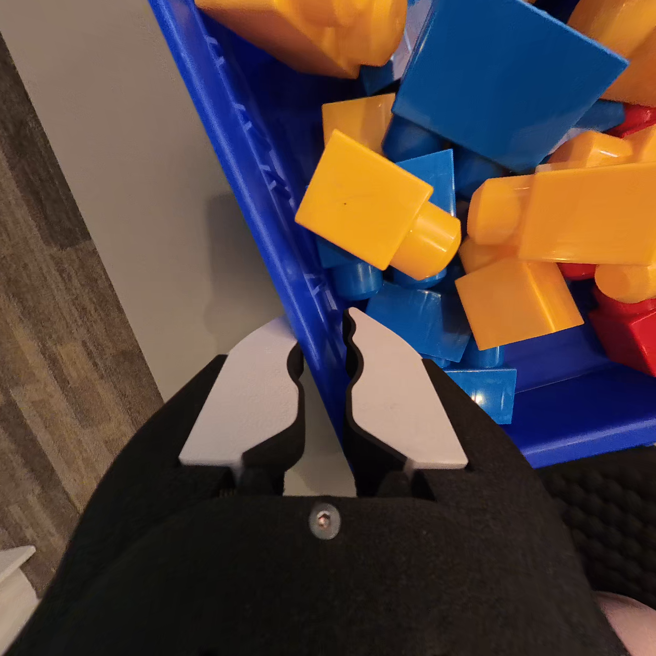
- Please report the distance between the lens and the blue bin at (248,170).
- 3.9 in
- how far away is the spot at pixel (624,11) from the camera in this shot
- 3.8 in
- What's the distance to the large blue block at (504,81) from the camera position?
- 3.7 in
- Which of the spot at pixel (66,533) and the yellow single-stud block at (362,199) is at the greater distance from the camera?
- the spot at pixel (66,533)
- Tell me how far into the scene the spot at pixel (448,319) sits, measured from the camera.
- 6.2 in
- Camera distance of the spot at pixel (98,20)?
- 6.8 in
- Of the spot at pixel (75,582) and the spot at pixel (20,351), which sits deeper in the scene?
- the spot at pixel (20,351)
